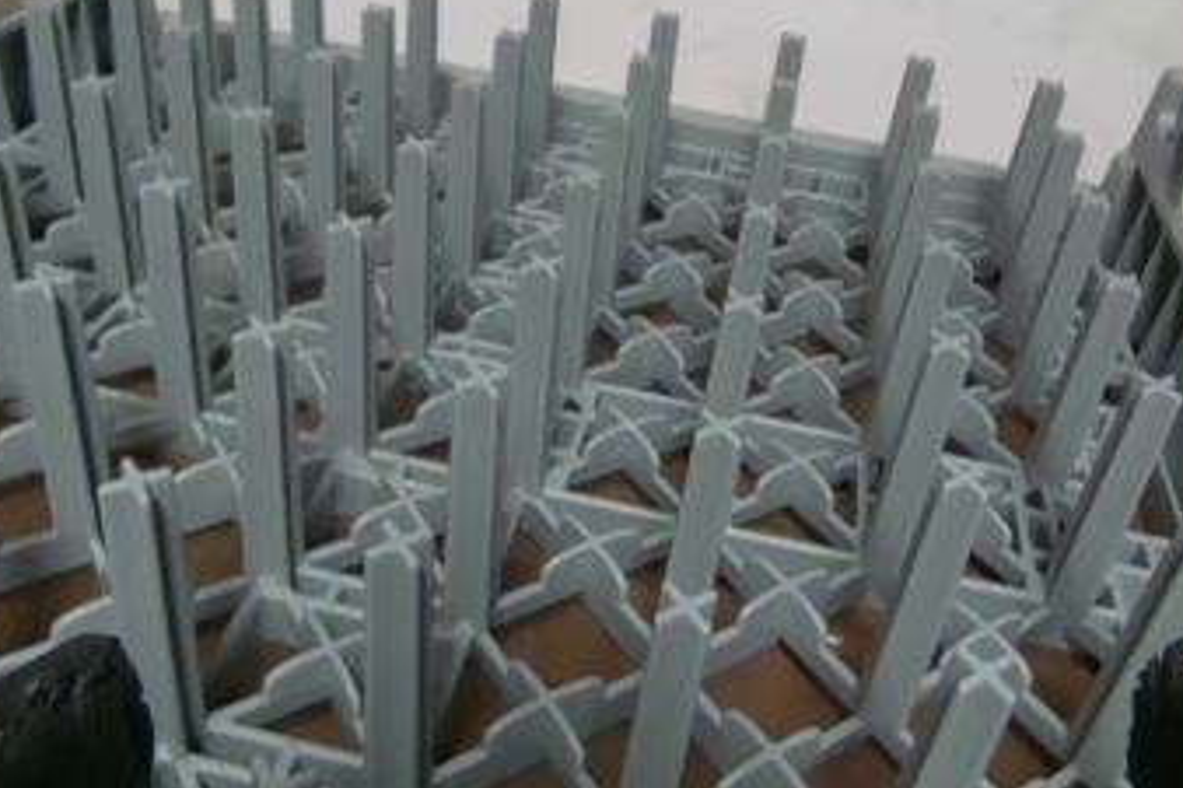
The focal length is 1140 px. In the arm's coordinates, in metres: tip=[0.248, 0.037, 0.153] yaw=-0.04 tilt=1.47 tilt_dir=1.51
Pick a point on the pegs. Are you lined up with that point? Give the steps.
Pegs: at (701, 513)
Going straight down, the gripper lands: below the picture
Error right in the picture ≈ 0.031 m
Error up in the picture ≈ 0.132 m
Picture right, in the arm's axes = (cos(yaw), sin(yaw)) = (cos(-0.04), sin(-0.04)) = (0.999, -0.040)
Picture up, in the arm's axes = (-sin(yaw), cos(yaw)) = (0.040, 0.999)
Move = error right · picture right + error up · picture up = 0.031 · (0.999, -0.040) + 0.132 · (0.040, 0.999) = (0.036, 0.131) m
Target = tip + move = (0.248, 0.037) + (0.036, 0.131) = (0.284, 0.168) m
Length of the move = √(0.036² + 0.131²) = 0.136 m
Lined up (within 0.02 m)? 0.136 ≥ 0.02, so no
